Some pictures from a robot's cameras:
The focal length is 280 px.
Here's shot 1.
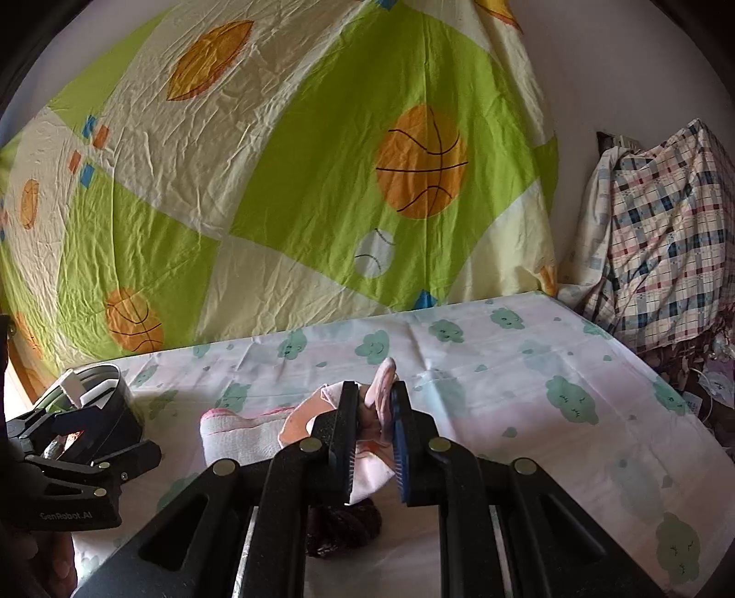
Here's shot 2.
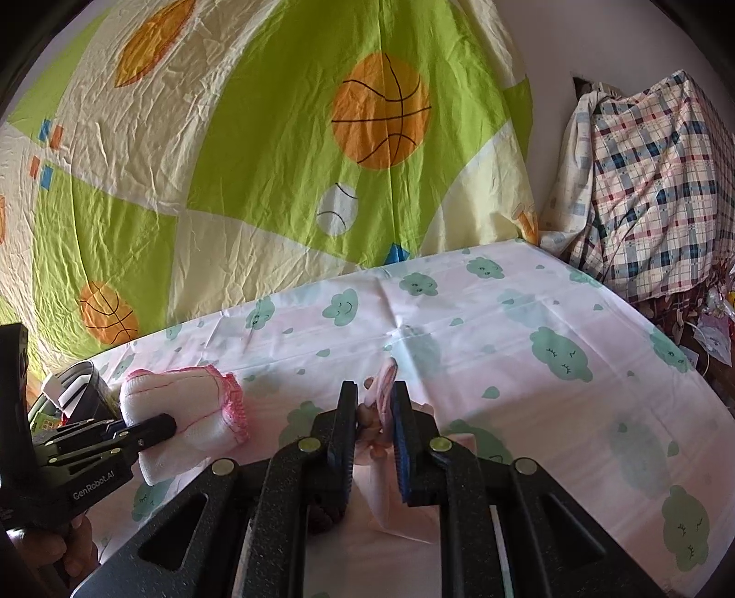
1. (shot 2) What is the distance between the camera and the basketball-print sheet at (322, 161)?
Somewhere near 12.6 inches.
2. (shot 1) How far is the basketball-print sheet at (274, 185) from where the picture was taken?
13.3 inches or so.
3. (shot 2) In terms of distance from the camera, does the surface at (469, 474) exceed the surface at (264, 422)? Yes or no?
No.
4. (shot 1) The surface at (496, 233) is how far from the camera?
I'd say 15.1 inches.
